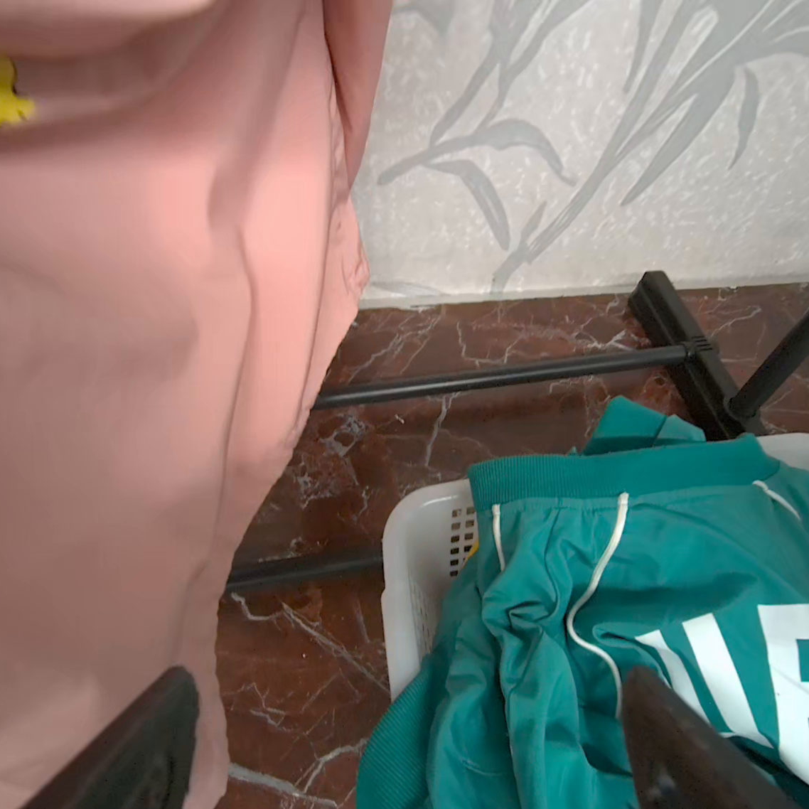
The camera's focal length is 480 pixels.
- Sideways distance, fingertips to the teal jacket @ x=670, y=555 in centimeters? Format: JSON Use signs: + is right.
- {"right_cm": 13.0}
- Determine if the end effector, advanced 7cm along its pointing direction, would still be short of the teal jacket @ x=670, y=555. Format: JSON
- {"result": true}
